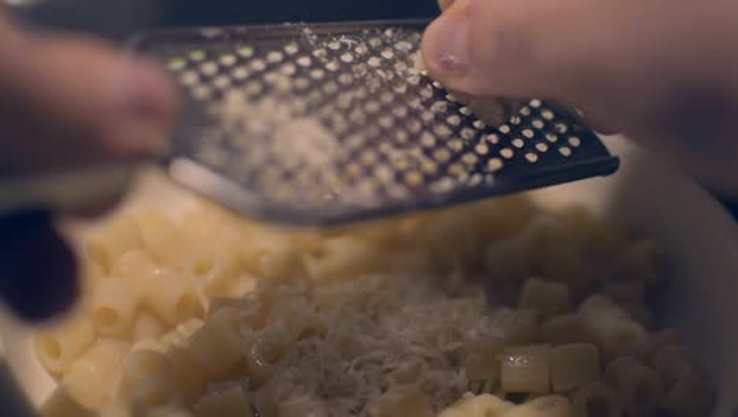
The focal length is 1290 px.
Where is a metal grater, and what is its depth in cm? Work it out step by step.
Position in the image: (347, 127)
Edges: (139, 46), (617, 165)
Apparent size = √((617 − 139)² + (165 − 46)²) = 493 px
Real size ≈ 10.6 cm
Depth = focal length × real size / apparent size = 1290 × 10.6 / 493 = 27.7 cm
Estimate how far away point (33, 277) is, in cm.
26.8
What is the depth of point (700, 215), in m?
0.338
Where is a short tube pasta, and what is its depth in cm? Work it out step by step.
Position in the image: (219, 345)
Edges: (205, 375), (235, 311)
Apparent size = √((235 − 205)² + (375 − 311)²) = 71 px
Real size ≈ 1.7 cm
Depth = focal length × real size / apparent size = 1290 × 1.7 / 71 = 30.9 cm
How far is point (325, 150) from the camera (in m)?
0.270
